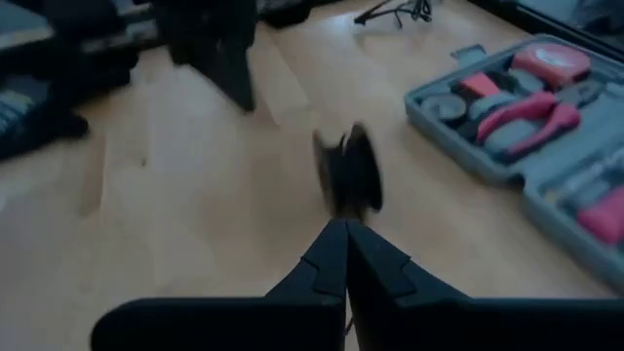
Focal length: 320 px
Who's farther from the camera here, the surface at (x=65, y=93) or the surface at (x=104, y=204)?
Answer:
The surface at (x=65, y=93).
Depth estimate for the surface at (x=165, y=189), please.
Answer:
28.0 cm.
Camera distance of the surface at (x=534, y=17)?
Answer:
38.9 cm.
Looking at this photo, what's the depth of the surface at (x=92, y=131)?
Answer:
34.2 cm.
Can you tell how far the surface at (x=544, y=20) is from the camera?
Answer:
38.0 cm.
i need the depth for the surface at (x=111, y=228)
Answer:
25.7 cm.
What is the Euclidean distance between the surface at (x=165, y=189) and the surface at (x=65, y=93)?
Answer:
20.0 cm.
